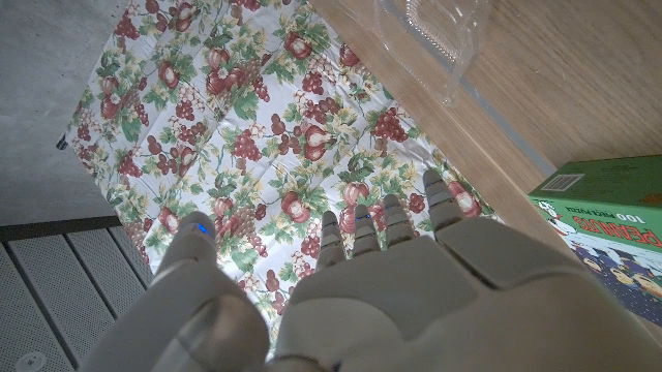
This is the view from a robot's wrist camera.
pixel (553, 192) distance from viewpoint: 24 cm.
pixel (137, 151) depth (from camera): 76 cm.
viewer distance to pixel (62, 162): 104 cm.
depth of pixel (134, 277): 139 cm.
more distant: pixel (74, 56) or pixel (219, 124): Pixel (74, 56).
